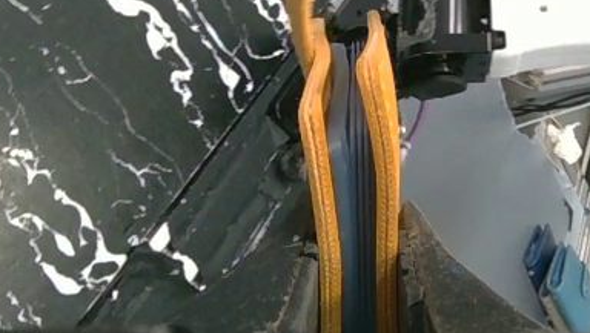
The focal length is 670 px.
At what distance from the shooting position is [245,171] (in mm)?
479

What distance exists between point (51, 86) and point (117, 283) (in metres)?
0.12

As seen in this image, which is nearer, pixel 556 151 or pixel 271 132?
pixel 271 132

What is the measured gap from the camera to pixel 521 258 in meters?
0.78

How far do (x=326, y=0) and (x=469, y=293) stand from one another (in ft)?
1.69

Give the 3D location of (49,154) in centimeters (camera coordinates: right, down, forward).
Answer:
(-13.2, -0.7, 37.6)

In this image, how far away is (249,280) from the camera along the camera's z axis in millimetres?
92

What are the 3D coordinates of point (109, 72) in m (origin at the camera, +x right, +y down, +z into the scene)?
(-0.109, -0.057, 0.407)

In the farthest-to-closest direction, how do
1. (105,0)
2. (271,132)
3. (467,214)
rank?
1. (467,214)
2. (271,132)
3. (105,0)

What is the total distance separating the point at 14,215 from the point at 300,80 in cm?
23.9

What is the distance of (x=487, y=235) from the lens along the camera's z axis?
726 mm

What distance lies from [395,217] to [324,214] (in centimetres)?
1.2

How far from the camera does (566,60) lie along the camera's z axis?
461 millimetres

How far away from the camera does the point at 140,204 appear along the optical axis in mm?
414

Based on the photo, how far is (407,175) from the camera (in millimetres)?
625

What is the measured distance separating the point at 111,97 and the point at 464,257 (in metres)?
0.42

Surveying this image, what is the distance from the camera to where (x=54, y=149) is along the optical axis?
378 mm

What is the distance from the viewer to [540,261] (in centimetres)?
78.8

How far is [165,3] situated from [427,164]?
32.0cm

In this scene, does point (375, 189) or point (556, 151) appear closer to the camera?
point (375, 189)

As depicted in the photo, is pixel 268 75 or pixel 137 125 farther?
pixel 268 75

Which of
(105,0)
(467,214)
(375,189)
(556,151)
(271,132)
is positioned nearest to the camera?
(375,189)

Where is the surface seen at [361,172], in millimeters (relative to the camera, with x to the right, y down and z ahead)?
(11, 1, 107)
